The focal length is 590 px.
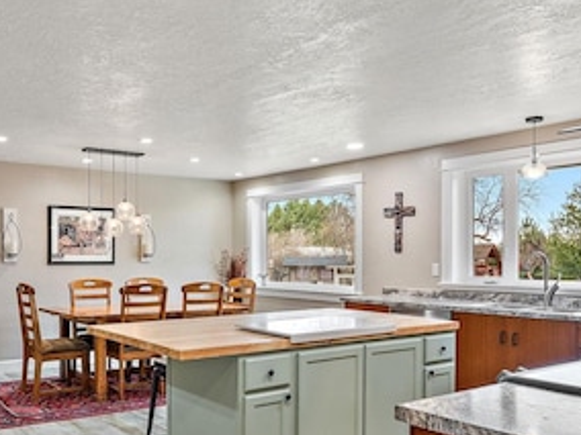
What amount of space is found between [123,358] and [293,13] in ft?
10.3

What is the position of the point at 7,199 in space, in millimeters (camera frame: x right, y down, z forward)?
(-3140, -204, 6214)

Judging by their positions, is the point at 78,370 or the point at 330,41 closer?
the point at 330,41

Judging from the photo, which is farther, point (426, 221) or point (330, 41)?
point (426, 221)

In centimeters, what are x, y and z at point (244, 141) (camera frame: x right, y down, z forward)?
(-45, -67, 544)

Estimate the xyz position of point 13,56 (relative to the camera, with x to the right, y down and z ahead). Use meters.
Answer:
(-1.46, -0.85, 3.01)

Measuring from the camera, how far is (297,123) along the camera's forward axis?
476 centimetres

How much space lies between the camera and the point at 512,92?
4.09 meters

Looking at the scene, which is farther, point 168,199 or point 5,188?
point 168,199

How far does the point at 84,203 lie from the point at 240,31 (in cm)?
462

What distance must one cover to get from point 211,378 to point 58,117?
2606 millimetres

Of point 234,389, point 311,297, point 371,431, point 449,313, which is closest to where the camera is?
point 234,389

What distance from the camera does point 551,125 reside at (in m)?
5.07

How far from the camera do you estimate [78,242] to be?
6717mm

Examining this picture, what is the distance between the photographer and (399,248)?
6086 mm

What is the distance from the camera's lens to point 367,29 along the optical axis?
290cm

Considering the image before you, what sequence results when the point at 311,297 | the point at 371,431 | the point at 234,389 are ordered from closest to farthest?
1. the point at 234,389
2. the point at 371,431
3. the point at 311,297

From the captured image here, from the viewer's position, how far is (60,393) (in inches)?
201

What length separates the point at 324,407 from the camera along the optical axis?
291cm

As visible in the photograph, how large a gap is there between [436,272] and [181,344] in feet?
12.2

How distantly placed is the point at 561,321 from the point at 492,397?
117 inches

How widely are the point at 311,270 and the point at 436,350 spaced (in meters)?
3.81

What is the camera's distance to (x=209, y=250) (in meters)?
8.00
